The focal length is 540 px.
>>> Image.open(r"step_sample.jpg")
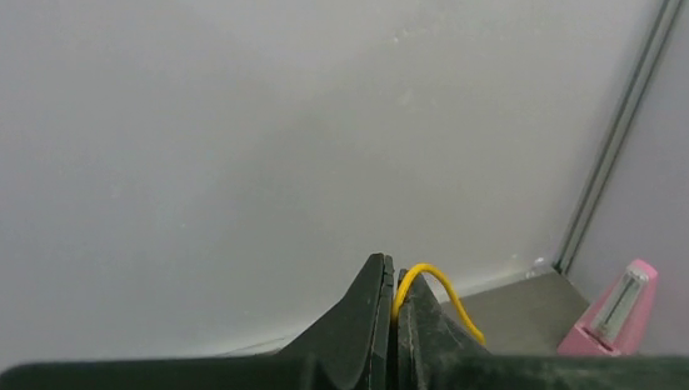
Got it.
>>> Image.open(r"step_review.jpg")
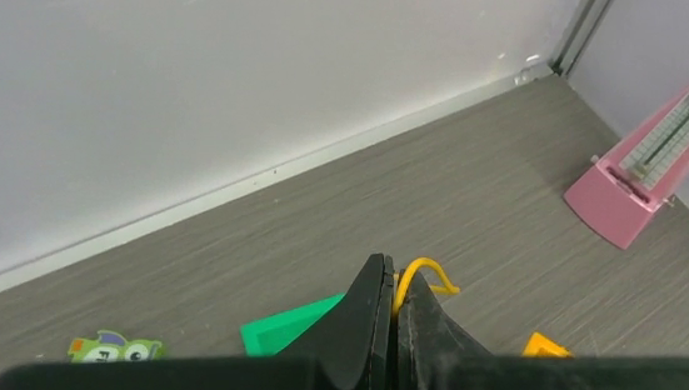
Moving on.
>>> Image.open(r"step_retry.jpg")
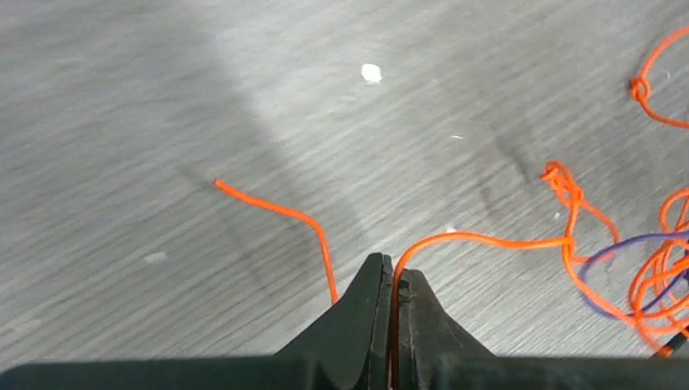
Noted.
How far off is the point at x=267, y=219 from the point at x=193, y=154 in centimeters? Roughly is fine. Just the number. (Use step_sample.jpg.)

14

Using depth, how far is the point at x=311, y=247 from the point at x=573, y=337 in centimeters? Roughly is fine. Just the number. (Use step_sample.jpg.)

44

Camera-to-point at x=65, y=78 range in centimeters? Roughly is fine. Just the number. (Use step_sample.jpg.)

54

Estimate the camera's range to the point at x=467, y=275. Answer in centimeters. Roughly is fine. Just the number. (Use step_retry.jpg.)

20

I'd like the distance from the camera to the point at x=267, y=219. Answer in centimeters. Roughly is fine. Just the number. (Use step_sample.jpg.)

72

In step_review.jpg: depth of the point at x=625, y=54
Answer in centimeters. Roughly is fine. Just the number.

68

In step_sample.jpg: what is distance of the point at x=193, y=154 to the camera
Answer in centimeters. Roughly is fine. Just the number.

63

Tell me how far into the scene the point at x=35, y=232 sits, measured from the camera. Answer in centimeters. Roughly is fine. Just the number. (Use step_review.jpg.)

50

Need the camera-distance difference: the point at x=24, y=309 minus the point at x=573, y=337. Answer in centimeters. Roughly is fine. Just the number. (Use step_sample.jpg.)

-17

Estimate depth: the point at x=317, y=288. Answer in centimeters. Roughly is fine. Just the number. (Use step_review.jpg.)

52

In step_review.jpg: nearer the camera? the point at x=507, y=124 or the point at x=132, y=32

point at x=132, y=32

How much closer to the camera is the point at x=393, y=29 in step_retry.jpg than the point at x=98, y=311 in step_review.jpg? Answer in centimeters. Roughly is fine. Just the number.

33

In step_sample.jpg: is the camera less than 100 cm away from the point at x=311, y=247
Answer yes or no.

Yes.

